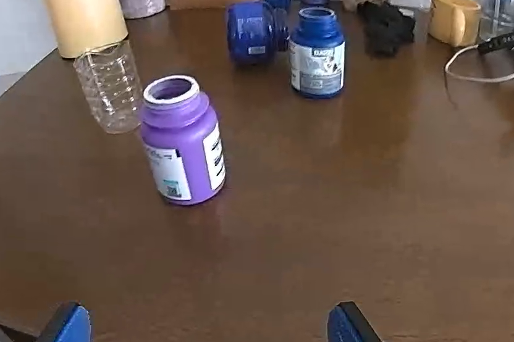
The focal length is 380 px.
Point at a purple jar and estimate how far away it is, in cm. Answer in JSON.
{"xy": [182, 140], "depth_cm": 27.1}
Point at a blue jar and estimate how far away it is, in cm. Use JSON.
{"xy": [315, 40], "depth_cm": 36.9}
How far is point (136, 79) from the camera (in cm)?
40.1
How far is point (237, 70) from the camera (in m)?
0.484
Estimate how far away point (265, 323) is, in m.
0.230
